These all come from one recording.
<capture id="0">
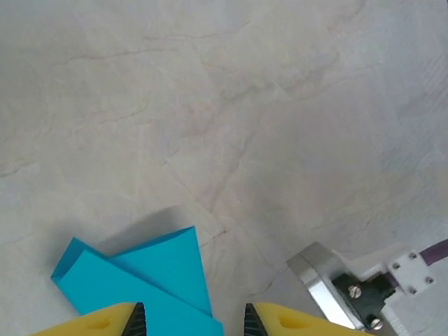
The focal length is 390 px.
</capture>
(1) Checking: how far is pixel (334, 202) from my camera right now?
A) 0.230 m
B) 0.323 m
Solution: B) 0.323 m
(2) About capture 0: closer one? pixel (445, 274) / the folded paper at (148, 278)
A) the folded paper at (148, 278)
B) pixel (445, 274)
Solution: A) the folded paper at (148, 278)
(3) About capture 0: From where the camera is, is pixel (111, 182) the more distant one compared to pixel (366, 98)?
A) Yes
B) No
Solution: B) No
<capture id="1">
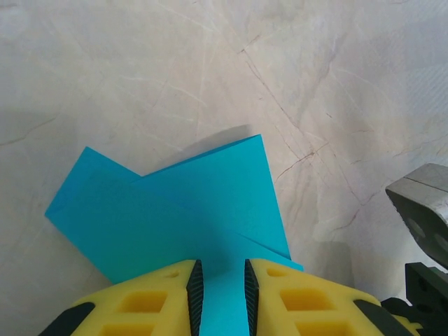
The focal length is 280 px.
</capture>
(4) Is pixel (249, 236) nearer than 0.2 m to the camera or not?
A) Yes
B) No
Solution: A) Yes
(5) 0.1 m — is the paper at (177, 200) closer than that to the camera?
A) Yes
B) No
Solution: A) Yes
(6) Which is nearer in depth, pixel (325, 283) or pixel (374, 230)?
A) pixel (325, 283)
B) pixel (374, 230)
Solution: A) pixel (325, 283)
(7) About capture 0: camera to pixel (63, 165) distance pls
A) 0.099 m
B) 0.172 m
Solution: B) 0.172 m
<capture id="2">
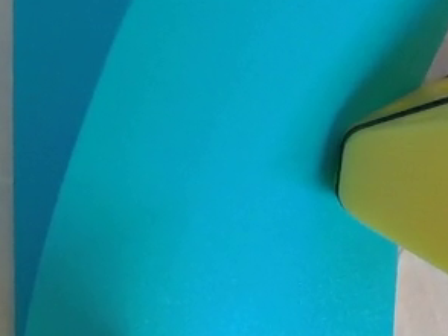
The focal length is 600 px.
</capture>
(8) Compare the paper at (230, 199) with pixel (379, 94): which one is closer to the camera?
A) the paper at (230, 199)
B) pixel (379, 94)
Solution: A) the paper at (230, 199)
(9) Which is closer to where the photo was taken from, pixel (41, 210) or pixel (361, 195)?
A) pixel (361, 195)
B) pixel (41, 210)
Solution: B) pixel (41, 210)
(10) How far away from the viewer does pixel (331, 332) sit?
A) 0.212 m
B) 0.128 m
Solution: B) 0.128 m
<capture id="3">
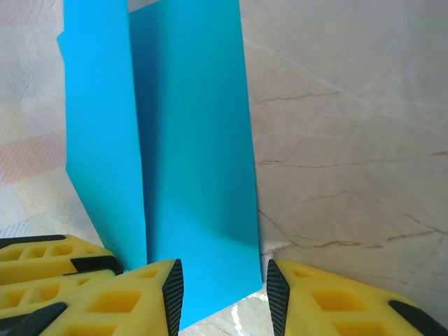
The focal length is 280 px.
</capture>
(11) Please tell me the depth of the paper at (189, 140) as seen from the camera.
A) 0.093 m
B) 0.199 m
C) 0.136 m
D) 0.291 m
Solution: A) 0.093 m
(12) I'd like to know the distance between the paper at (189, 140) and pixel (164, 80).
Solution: 0.021 m
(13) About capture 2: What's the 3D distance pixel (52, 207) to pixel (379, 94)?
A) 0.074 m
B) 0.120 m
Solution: A) 0.074 m
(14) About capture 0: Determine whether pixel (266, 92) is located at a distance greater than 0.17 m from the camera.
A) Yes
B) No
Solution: A) Yes
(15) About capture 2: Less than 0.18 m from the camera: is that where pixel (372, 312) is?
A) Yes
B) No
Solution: A) Yes
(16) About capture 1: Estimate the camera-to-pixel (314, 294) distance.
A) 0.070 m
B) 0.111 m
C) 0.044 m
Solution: A) 0.070 m
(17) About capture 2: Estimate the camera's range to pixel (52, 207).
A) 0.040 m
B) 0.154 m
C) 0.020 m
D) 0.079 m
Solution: D) 0.079 m
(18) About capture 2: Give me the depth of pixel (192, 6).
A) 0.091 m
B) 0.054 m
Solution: A) 0.091 m
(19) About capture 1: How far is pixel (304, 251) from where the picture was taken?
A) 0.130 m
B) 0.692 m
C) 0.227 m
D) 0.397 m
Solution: A) 0.130 m
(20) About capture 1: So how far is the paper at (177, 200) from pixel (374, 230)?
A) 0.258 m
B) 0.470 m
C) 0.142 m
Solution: C) 0.142 m
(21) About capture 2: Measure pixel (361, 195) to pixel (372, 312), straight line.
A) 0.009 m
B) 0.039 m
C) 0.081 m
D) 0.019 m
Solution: B) 0.039 m
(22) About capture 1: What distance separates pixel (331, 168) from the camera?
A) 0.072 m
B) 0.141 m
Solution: B) 0.141 m
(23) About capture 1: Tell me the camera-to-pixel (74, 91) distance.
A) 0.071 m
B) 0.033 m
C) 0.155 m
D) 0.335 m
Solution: A) 0.071 m
